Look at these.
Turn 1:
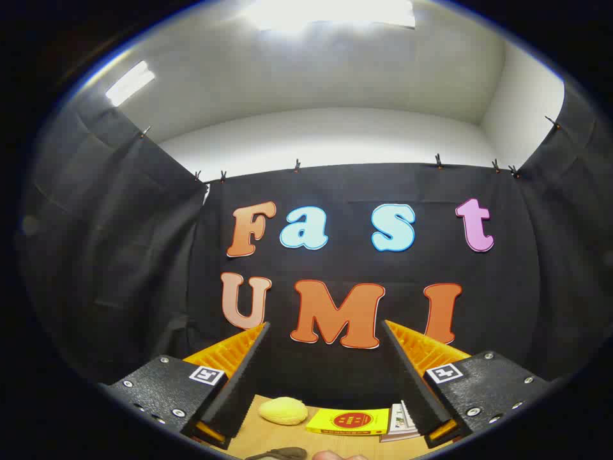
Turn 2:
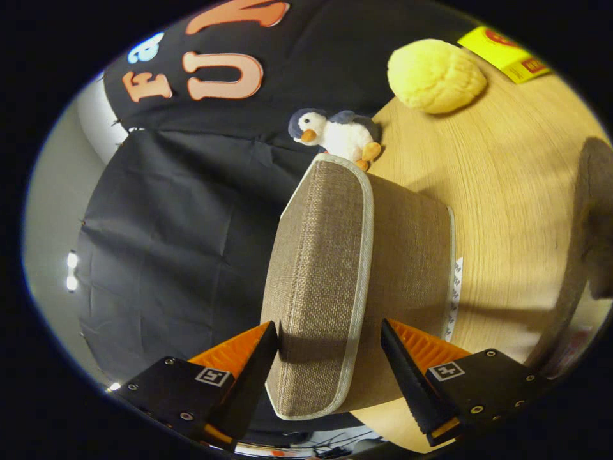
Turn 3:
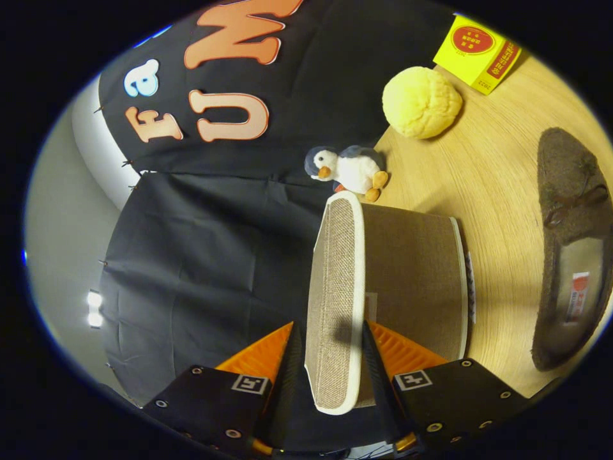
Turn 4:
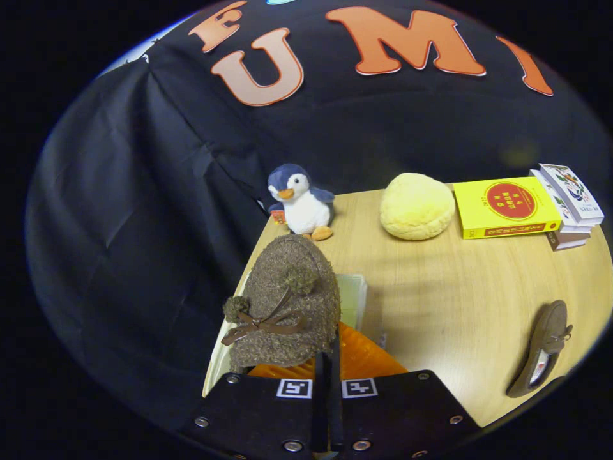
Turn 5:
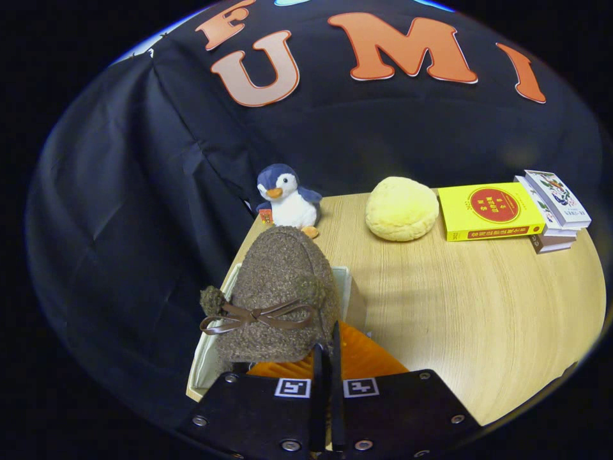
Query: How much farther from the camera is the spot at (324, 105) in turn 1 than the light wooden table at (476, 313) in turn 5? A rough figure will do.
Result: 1.7m
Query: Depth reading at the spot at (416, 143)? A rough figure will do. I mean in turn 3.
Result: Approximately 0.4m
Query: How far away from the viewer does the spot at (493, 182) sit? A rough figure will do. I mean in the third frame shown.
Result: Approximately 0.2m
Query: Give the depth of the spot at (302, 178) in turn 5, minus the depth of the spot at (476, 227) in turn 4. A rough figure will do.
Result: 0.5m
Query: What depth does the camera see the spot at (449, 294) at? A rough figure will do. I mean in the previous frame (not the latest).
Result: Approximately 0.3m
